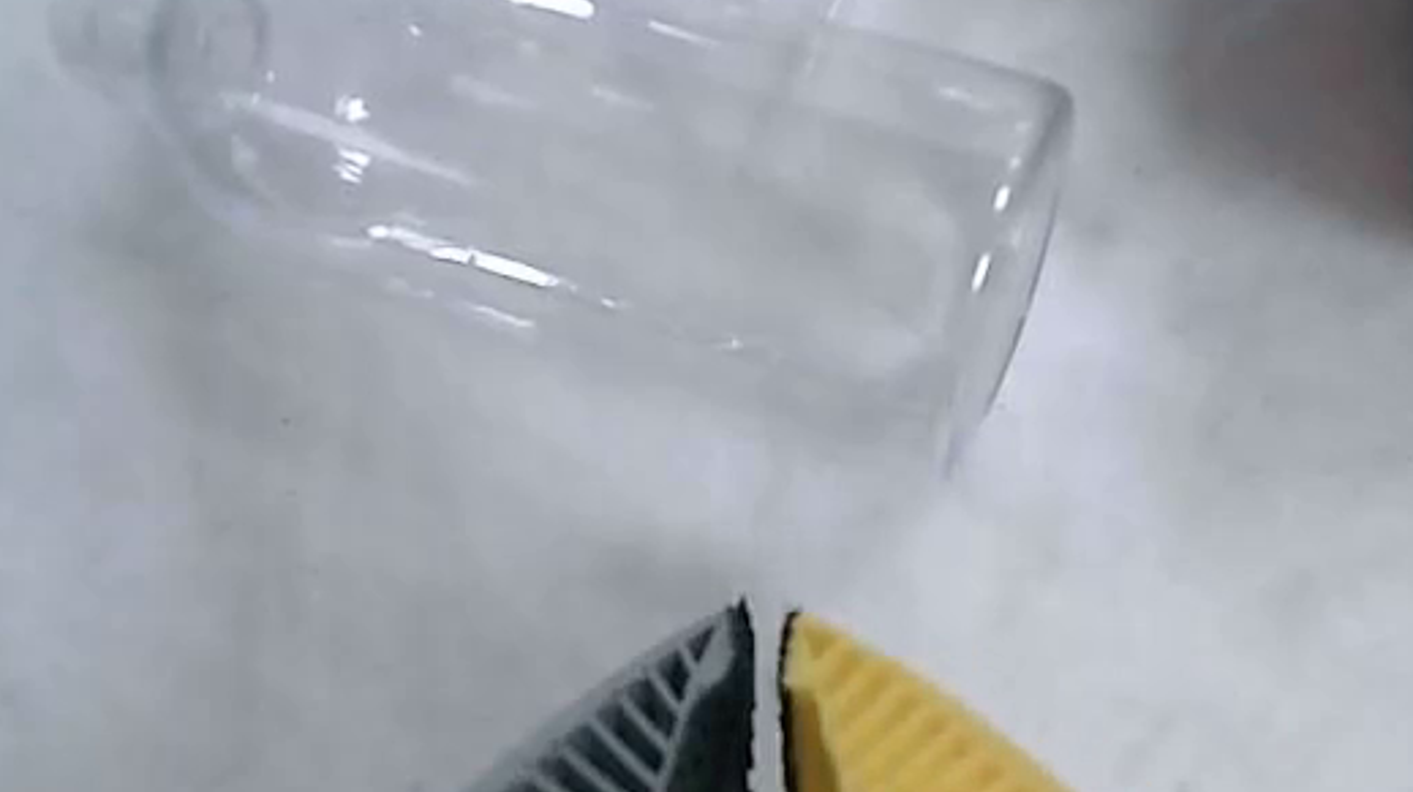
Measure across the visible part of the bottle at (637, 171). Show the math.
Actual size ≈ 14.7 cm
Edge pixels: (59, 12), (1033, 281)
Apparent size = sqrt((1033 - 59)^2 + (281 - 12)^2) = 1010 px
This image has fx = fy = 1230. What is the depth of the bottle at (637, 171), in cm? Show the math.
Depth = focal length * actual size / apparent size = 1230 * 14.7 / 1010 = 17.9 cm
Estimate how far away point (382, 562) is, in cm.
16.5
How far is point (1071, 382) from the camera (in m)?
0.156
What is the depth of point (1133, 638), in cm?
15.0
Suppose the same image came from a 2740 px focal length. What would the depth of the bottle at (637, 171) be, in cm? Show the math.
Depth = focal length * actual size / apparent size = 2740 * 14.7 / 1010 = 39.9 cm
